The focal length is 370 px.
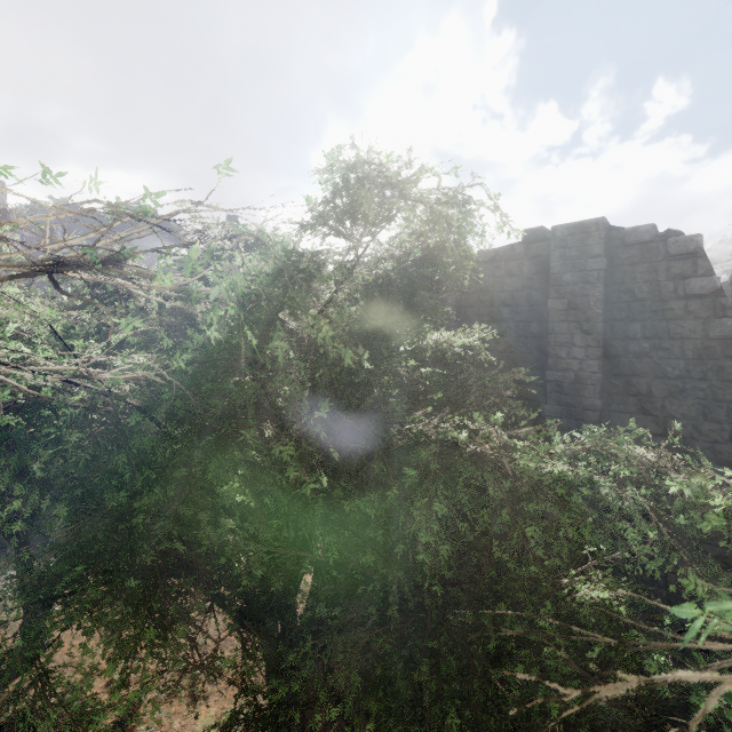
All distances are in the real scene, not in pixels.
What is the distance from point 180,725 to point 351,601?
7.72 meters

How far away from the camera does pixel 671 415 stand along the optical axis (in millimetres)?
8867

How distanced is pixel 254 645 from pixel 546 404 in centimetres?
911

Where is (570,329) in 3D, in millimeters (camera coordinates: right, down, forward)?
(5561, -981, 9969)

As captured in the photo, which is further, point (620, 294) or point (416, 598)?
point (620, 294)

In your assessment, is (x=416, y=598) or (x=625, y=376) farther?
(x=625, y=376)

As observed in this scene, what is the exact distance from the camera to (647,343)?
9.14 meters

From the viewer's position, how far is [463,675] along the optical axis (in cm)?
354

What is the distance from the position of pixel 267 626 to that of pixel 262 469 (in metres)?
3.45

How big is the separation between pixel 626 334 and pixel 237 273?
10.6 m

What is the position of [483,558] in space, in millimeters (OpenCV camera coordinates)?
(1705, 2804, 5324)

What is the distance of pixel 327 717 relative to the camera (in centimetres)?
387

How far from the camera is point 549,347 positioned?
1034 centimetres

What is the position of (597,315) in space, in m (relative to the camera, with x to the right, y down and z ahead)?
(6.02, -1.32, 9.52)

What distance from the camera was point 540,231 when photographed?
10.7 metres

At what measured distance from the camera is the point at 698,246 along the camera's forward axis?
8430mm

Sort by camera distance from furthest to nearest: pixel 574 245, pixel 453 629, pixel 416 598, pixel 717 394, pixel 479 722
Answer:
pixel 574 245
pixel 717 394
pixel 416 598
pixel 453 629
pixel 479 722

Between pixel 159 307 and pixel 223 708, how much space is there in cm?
982

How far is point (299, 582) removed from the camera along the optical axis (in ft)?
20.7

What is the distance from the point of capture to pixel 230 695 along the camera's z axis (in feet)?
30.8

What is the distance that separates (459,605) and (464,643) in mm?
655

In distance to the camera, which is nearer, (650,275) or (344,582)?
(344,582)

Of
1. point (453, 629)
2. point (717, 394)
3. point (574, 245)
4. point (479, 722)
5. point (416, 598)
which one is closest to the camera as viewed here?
point (479, 722)
